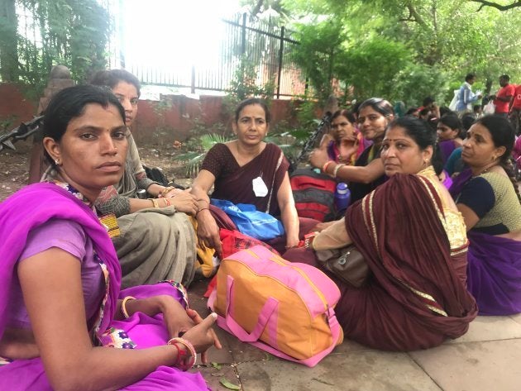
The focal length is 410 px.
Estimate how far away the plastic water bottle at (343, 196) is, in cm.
377.7
